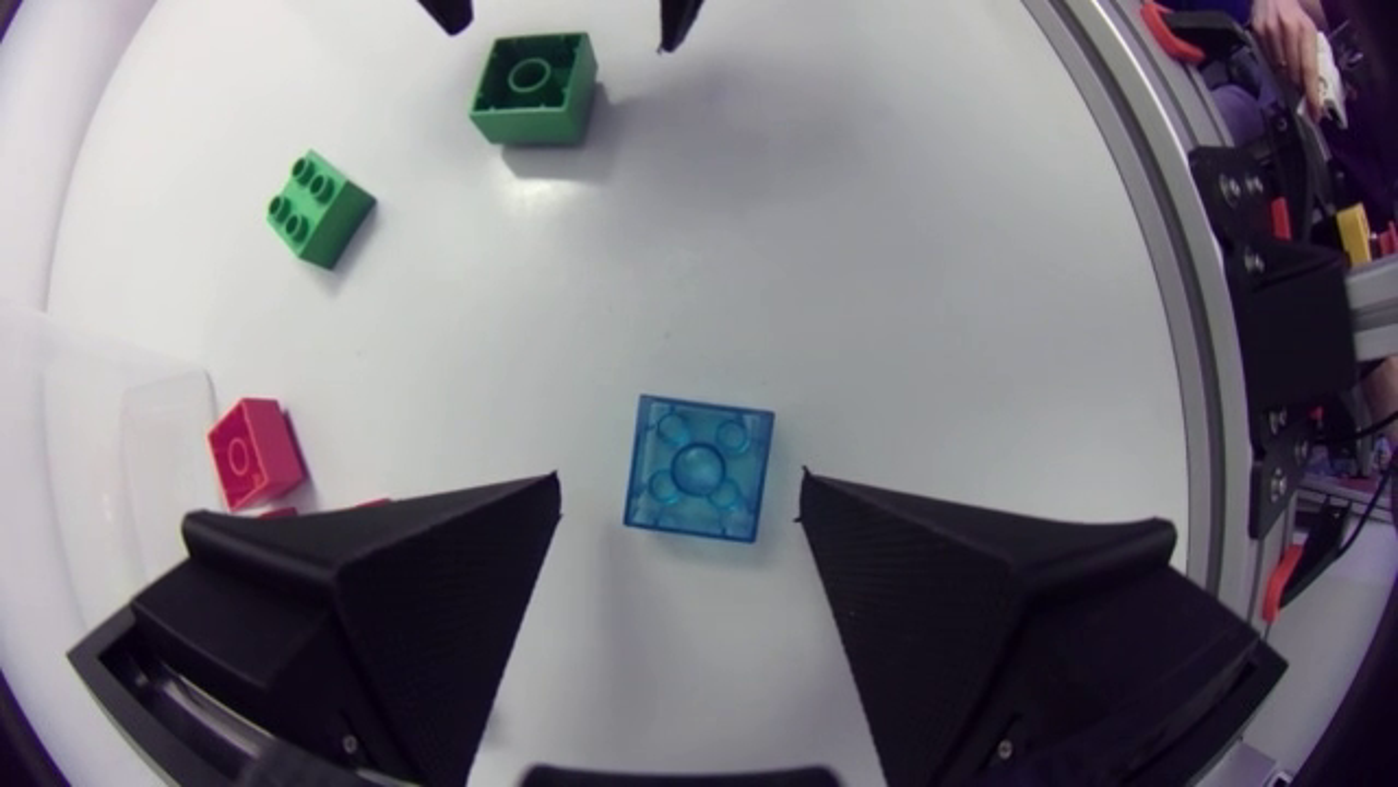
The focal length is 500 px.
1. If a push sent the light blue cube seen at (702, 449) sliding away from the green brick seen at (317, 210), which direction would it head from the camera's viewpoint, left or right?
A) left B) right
B
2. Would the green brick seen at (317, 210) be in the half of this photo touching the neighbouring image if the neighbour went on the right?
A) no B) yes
A
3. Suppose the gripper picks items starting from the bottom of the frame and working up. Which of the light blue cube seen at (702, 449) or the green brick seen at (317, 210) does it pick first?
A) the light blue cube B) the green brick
A
